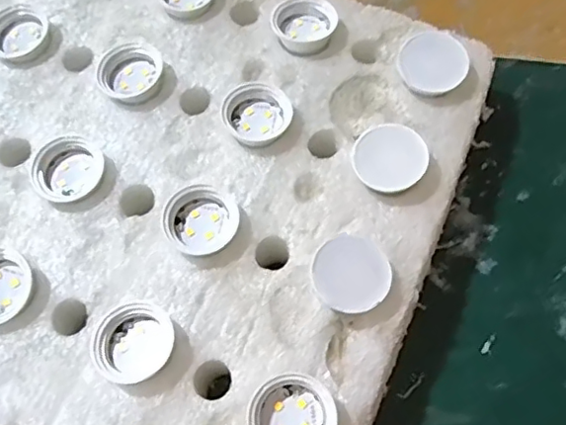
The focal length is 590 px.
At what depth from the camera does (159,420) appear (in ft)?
0.78

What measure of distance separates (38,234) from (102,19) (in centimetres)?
13.0

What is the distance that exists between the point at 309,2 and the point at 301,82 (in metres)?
0.05

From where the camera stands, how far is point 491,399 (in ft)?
0.88

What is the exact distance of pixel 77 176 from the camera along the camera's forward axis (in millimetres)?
290

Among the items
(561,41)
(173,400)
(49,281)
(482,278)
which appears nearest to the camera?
(173,400)

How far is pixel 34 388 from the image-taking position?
247 mm

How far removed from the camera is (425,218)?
27.2 centimetres

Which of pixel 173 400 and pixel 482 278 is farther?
pixel 482 278

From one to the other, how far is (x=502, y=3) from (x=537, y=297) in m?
1.34

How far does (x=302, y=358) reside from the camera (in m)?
0.25

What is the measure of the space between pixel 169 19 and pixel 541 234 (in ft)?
0.75

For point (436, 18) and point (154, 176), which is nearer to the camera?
point (154, 176)

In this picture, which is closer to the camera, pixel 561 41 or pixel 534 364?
pixel 534 364

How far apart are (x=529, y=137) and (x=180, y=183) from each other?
0.19 m

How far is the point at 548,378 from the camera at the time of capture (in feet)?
0.89

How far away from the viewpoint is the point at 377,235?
10.63 inches

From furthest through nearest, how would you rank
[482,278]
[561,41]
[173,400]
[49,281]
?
[561,41] > [482,278] > [49,281] > [173,400]

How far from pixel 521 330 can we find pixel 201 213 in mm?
163

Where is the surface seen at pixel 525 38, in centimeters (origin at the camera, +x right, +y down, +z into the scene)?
(57.4, -41.1, 141.8)

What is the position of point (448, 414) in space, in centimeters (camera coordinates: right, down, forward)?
(7.5, 9.2, 26.6)

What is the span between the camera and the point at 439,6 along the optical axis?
1.53 metres

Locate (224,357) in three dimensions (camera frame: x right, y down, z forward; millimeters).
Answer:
(-25, 61, 249)
